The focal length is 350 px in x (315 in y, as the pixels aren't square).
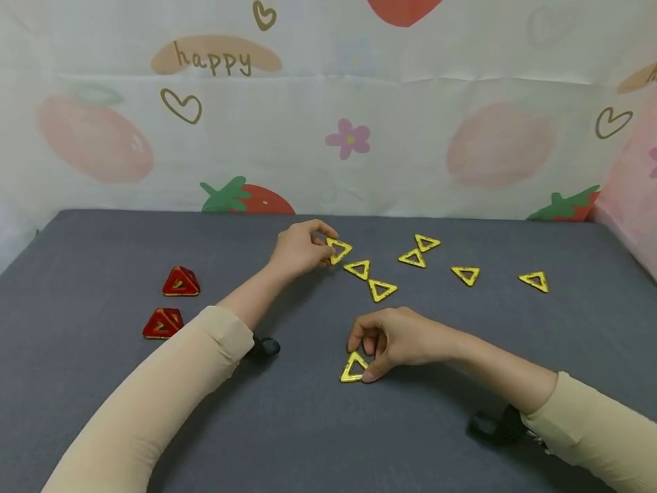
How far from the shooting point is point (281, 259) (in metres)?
0.419

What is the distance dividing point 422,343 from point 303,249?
0.611 feet

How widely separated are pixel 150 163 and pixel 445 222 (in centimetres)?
51.9

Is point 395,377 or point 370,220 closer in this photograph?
point 395,377

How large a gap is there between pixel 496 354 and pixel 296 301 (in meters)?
0.266

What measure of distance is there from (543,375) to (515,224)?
40.5 cm

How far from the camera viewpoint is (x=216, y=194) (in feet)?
2.035

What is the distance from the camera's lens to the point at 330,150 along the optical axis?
0.560 meters

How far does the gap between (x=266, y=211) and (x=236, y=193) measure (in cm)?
6.5

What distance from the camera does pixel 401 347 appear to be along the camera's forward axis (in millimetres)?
381

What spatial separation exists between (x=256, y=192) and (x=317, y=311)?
26.4 cm

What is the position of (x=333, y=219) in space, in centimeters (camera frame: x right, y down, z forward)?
(1.0, -5.6, 65.0)

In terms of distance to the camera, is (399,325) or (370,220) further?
(370,220)

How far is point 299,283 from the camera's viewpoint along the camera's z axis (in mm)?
529

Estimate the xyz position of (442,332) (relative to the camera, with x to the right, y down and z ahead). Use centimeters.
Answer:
(12.0, 10.0, 36.7)

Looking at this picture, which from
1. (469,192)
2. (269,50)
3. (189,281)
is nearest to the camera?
(269,50)

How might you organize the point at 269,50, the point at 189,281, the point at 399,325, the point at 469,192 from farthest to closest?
the point at 469,192 → the point at 189,281 → the point at 269,50 → the point at 399,325

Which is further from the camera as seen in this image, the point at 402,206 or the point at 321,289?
the point at 402,206

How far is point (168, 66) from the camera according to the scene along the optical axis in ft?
1.479

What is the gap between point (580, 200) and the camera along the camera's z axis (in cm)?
61.4

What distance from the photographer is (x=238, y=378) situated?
41.7 cm

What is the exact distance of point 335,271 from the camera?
1.812 feet

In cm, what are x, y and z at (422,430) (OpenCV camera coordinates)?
(10.2, 22.3, 38.0)
